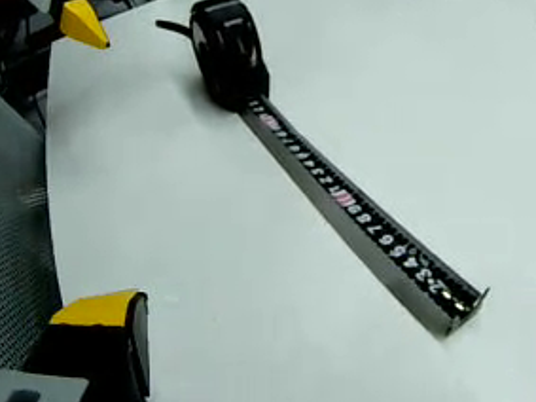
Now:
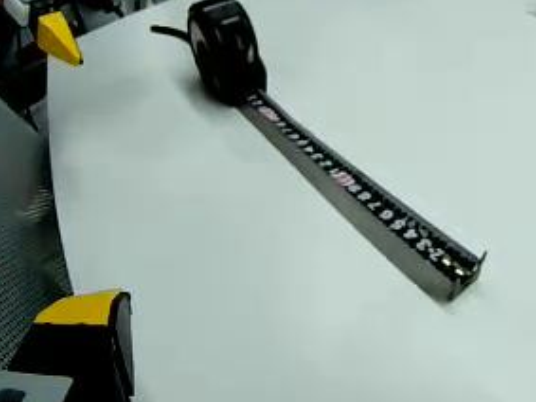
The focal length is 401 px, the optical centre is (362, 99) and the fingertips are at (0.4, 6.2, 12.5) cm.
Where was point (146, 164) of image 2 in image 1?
[145, 164]
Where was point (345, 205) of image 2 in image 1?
[344, 227]
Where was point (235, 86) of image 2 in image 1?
[236, 90]
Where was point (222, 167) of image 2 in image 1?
[220, 173]
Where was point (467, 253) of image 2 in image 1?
[468, 286]
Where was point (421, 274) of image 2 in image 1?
[419, 305]
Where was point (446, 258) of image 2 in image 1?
[445, 291]
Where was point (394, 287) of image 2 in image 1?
[391, 315]
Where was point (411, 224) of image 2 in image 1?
[412, 252]
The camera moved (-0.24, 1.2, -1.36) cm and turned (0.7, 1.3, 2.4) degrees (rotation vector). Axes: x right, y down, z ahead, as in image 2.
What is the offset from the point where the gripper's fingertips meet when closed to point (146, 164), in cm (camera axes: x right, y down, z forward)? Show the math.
Match in image 1: (145, 164)
Lens distortion: too large to triangulate
Depth by eye ≈ 27.7 cm
Right of the camera ≈ -16.8 cm
Down from the camera ≈ 5.0 cm
Offset = (right, down, depth) - fingertips = (-16.8, 5.0, 27.7) - (0.4, 6.2, 12.5) = (-17.2, -1.2, 15.2) cm
Between the fingers? no
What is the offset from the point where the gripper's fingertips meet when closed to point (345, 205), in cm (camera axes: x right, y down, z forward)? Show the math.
Match in image 1: (344, 227)
Lens distortion: small
Without the rotation = (344, 227) rotated by (-0.7, -1.3, -2.4) degrees = (340, 233)
Parallax in y = 233 - 205 = 28 px
Pixels from centre = 233 - 99 = 134 px
Depth = (focal length * move down - pixels from centre * move ahead) / parallax = (401 * 1.2 - 134 * (-1.36)) / 28 = (481.2 - (-182.24)) / 28 = 663.44 / 28 = 23.7 cm
Right of the camera = (x - centre x) * depth / focal length = (345 - 362) * 23.7 / 401 = -1.0 cm
Down from the camera = (y - centre y) * depth / focal length = (205 - 99) * 23.7 / 401 = 6.3 cm
Offset = (right, down, depth) - fingertips = (-1.0, 6.3, 23.7) - (0.4, 6.2, 12.5) = (-1.4, 0.1, 11.2) cm
Between the fingers? no
